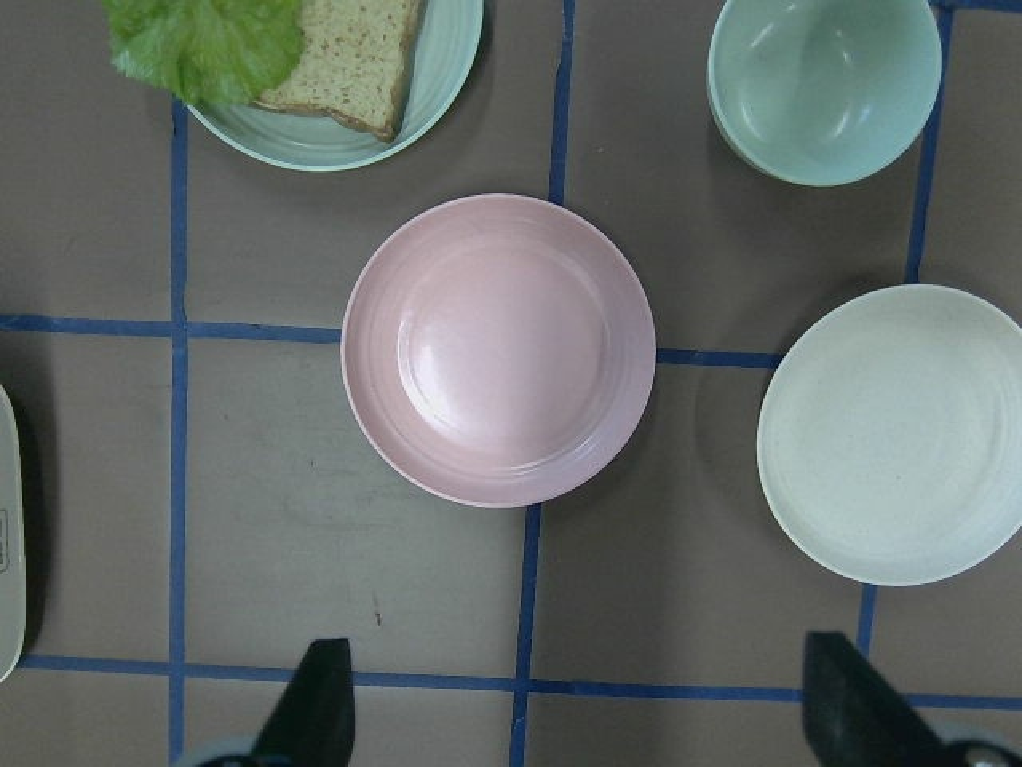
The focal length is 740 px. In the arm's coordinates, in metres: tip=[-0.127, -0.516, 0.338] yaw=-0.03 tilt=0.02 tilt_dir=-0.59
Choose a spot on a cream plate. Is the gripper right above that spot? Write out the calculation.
Cream plate: pixel (888, 446)
Going straight down, the gripper lands at: (524, 412)
Error right in the picture ≈ 0.248 m
Error up in the picture ≈ -0.026 m
Picture right, in the arm's axes = (cos(yaw), sin(yaw)) = (cos(-0.03), sin(-0.03)) = (1.000, -0.030)
Picture up, in the arm's axes = (-sin(yaw), cos(yaw)) = (0.030, 1.000)
Move = error right × picture right + error up × picture up = 0.248 × (1.000, -0.030) + (-0.026) × (0.030, 1.000) = (0.247, -0.033) m
New position = tip + move = (-0.127, -0.516) + (0.247, -0.033) = (0.120, -0.549) m
Length of the move = √(0.247² + (-0.033)²) = 0.249 m
Lined up (within 0.02 m)? 0.249 ≥ 0.02, so no
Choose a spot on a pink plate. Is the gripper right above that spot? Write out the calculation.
Pink plate: pixel (499, 347)
Going straight down, the gripper lands at: (524, 412)
Error right in the picture ≈ -0.016 m
Error up in the picture ≈ 0.045 m
Picture right, in the arm's axes = (cos(yaw), sin(yaw)) = (cos(-0.03), sin(-0.03)) = (1.000, -0.030)
Picture up, in the arm's axes = (-sin(yaw), cos(yaw)) = (0.030, 1.000)
Move = error right × picture right + error up × picture up = -0.016 × (1.000, -0.030) + 0.045 × (0.030, 1.000) = (-0.015, 0.045) m
New position = tip + move = (-0.127, -0.516) + (-0.015, 0.045) = (-0.142, -0.471) m
Length of the move = √((-0.015)² + 0.045²) = 0.047 m
Lined up (within 0.02 m)? 0.047 ≥ 0.02, so no
